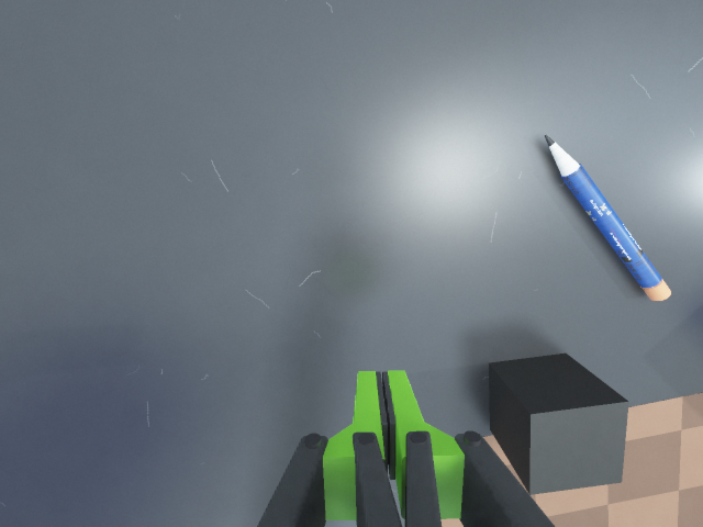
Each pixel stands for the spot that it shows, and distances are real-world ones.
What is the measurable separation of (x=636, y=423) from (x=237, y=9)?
0.346m

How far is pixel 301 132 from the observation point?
187mm

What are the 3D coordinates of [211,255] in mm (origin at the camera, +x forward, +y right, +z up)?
(201, -79, 5)

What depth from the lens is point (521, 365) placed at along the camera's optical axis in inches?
8.62

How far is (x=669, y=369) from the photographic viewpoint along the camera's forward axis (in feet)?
0.763

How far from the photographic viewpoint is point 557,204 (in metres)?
0.203

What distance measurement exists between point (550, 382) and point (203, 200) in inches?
8.53

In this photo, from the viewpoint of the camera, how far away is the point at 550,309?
0.218 metres

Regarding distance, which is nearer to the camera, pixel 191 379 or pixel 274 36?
pixel 274 36

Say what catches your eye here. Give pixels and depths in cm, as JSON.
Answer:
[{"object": "cube", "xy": [557, 423], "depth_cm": 17.9}, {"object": "pen", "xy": [609, 223], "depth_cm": 19.6}]

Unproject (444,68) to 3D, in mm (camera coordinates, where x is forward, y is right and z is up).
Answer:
(183, 48, 100)

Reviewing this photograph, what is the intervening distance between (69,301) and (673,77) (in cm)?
35.3

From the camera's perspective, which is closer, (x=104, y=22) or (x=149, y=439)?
(x=104, y=22)

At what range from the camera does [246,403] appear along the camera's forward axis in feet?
0.736

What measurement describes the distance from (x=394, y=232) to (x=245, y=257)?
8.6cm

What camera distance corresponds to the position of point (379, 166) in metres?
0.193

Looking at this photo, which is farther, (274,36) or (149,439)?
(149,439)

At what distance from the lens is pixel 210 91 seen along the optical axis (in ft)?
0.592
